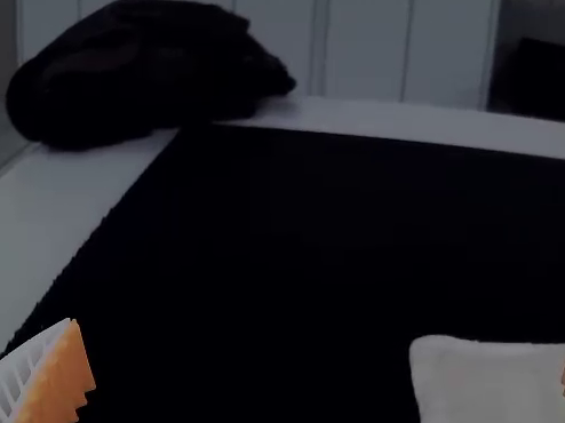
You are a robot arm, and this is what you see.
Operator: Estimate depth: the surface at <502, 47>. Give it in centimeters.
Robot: 382.6 centimeters
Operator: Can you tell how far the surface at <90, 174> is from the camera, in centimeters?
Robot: 76.1 centimeters
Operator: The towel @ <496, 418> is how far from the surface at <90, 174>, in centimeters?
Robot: 57.6 centimeters
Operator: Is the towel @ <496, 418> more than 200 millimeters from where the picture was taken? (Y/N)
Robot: Y
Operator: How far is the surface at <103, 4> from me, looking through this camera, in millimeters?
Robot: 3487 millimeters
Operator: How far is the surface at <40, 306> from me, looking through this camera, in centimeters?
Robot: 47.0 centimeters
